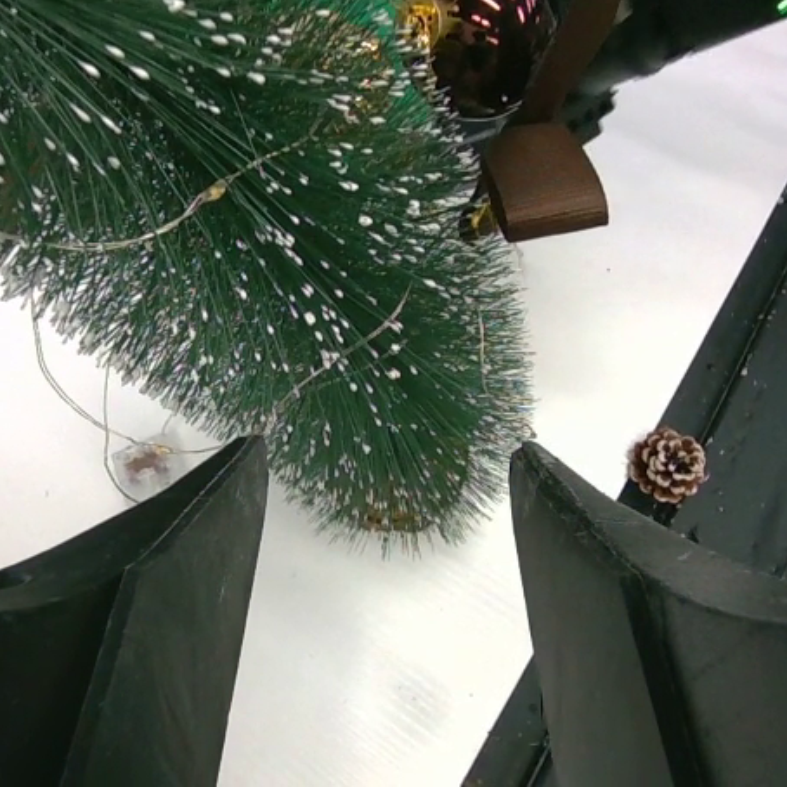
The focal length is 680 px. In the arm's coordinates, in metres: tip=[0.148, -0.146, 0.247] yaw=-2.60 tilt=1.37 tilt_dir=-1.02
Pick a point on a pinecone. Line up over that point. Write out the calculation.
Pinecone: at (669, 458)
Where the gripper would land: (408, 622)
Gap right in the picture ≈ 0.147 m
Gap up in the picture ≈ 0.083 m
Picture right, in the arm's axes = (cos(yaw), sin(yaw)) = (cos(-2.60), sin(-2.60)) = (-0.857, -0.516)
Picture up, in the arm's axes = (-sin(yaw), cos(yaw)) = (0.516, -0.857)
Move = gap right × picture right + gap up × picture up = 0.147 × (-0.857, -0.516) + 0.083 × (0.516, -0.857) = (-0.083, -0.147) m
New position = tip + move = (0.148, -0.146) + (-0.083, -0.147) = (0.065, -0.293) m
Length of the move = √((-0.083)² + (-0.147)²) = 0.169 m
Lined up already (within 0.02 m)? 0.169 ≥ 0.02, so no
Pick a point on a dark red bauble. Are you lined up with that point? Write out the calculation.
Dark red bauble: at (503, 28)
Where the gripper would land: (408, 622)
Gap right in the picture ≈ 0.029 m
Gap up in the picture ≈ 0.084 m
Picture right, in the arm's axes = (cos(yaw), sin(yaw)) = (cos(-2.60), sin(-2.60)) = (-0.857, -0.516)
Picture up, in the arm's axes = (-sin(yaw), cos(yaw)) = (0.516, -0.857)
Move = gap right × picture right + gap up × picture up = 0.029 × (-0.857, -0.516) + 0.084 × (0.516, -0.857) = (0.018, -0.087) m
New position = tip + move = (0.148, -0.146) + (0.018, -0.087) = (0.166, -0.233) m
Length of the move = √(0.018² + (-0.087)²) = 0.089 m
Lined up (within 0.02 m)? 0.089 ≥ 0.02, so no
